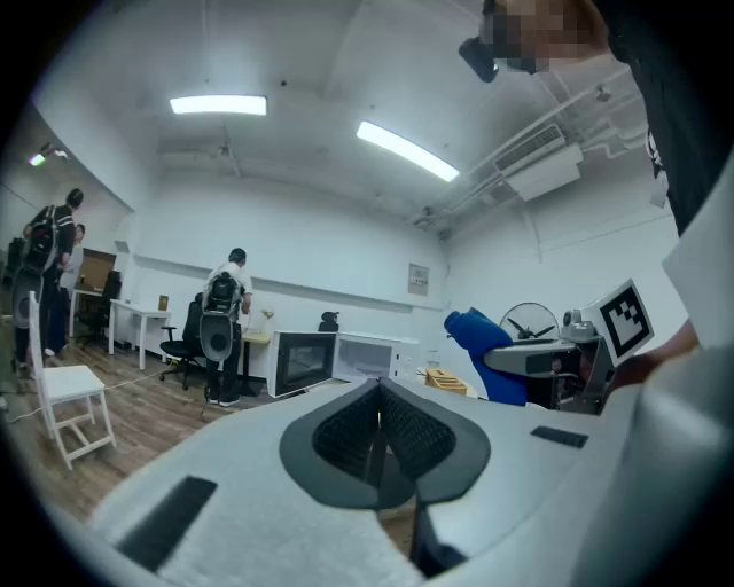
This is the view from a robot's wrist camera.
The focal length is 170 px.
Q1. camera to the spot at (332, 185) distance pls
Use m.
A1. The camera is 2.420 m from the spot at (332, 185).

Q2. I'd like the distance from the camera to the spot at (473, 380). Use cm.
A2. The spot at (473, 380) sits about 223.1 cm away.

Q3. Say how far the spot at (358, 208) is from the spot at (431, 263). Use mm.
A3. Roughly 1676 mm in a straight line.

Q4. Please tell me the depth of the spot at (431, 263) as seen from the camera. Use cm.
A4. Estimated at 316.7 cm.

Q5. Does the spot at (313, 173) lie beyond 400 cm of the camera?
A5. No

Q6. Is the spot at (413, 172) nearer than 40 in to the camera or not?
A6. No

